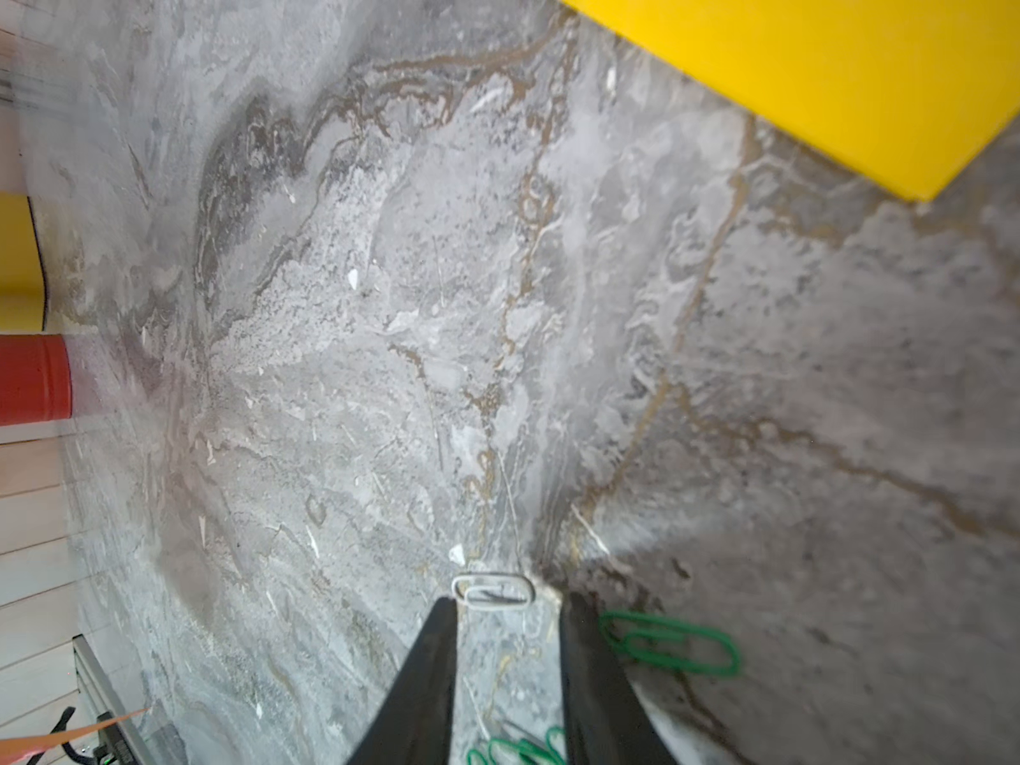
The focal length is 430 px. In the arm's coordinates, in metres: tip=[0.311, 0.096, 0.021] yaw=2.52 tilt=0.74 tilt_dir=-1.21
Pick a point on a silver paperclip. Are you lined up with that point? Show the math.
Silver paperclip: at (492, 589)
Going straight down, the gripper lands at: (543, 597)
Offset right in the image ≈ -0.016 m
Offset up in the image ≈ -0.003 m
Image right, in the arm's axes = (cos(yaw), sin(yaw)) = (cos(2.52), sin(2.52)) = (-0.813, 0.582)
Image up, in the arm's axes = (-sin(yaw), cos(yaw)) = (-0.582, -0.813)
Move = offset right × image right + offset up × image up = -0.016 × (-0.813, 0.582) + (-0.003) × (-0.582, -0.813) = (0.015, -0.007) m
Target = tip + move = (0.311, 0.096) + (0.015, -0.007) = (0.326, 0.089) m
Distance to move = √(0.015² + (-0.007)²) = 0.017 m
Lined up (within 0.02 m)? 0.017 < 0.02, so yes
